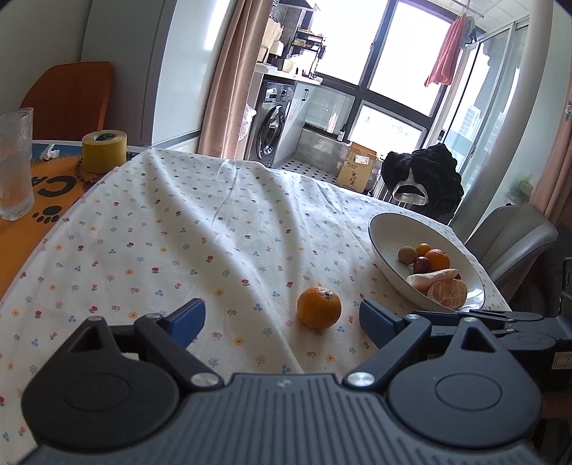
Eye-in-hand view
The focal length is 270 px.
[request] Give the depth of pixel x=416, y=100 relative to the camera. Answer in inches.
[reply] Its depth is about 86.3 in.
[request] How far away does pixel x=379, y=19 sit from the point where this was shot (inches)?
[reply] Close to 74.3 in.
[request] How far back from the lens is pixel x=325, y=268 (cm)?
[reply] About 30.8 cm.
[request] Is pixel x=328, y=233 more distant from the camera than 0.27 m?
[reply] yes
